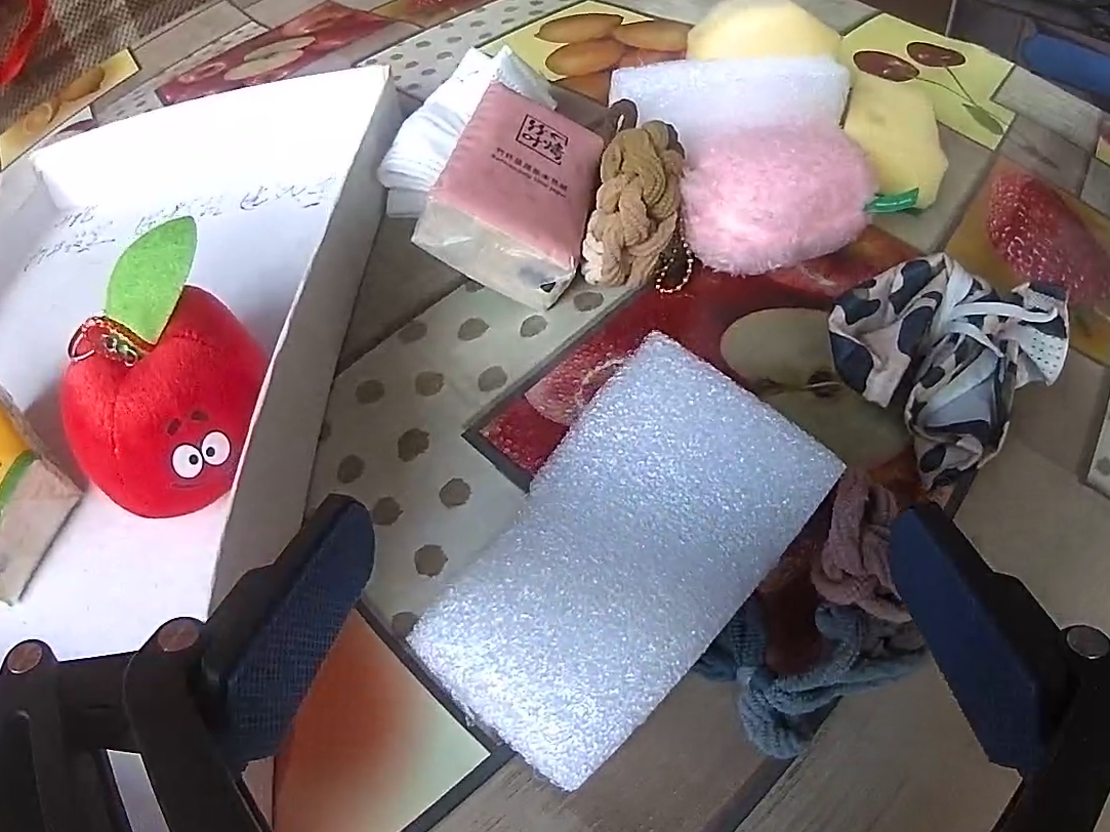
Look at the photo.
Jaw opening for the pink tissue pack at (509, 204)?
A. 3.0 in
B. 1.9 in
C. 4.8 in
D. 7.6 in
B
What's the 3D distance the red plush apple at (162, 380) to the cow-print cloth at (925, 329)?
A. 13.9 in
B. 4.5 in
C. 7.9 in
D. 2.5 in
C
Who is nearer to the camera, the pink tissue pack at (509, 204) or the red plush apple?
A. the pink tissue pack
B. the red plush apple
B
